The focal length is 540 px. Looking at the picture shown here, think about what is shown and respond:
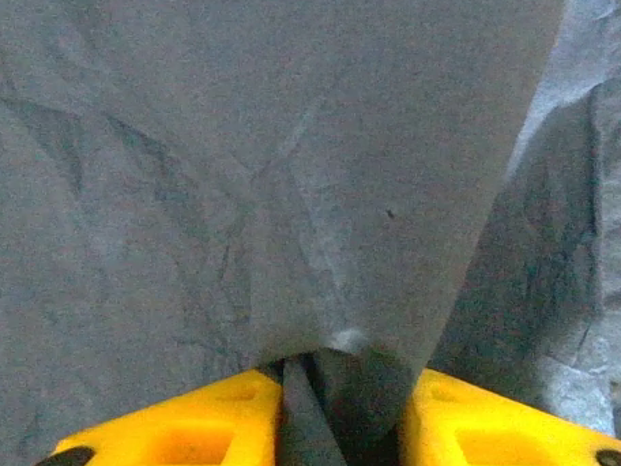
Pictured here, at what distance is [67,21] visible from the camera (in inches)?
4.35

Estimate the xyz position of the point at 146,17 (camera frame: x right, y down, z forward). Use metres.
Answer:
(-0.033, -0.043, 0.105)

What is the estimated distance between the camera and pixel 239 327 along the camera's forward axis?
0.332 feet

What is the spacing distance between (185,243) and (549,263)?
0.067m

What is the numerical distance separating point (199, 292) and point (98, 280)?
2.1cm

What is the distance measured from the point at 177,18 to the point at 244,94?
0.070 feet

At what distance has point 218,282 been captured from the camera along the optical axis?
0.102m

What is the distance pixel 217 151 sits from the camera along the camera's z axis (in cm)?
10.1

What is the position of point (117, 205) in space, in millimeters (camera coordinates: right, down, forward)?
(-38, -6, 106)

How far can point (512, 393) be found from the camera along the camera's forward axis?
9.2cm

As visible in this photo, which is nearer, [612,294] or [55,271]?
[612,294]

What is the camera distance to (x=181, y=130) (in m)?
0.103

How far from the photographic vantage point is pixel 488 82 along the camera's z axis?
0.095 m

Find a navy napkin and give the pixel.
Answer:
(245, 78)

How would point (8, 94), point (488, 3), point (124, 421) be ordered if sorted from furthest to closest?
point (8, 94) → point (488, 3) → point (124, 421)

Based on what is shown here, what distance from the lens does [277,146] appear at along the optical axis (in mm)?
98

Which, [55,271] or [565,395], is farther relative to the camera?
[55,271]
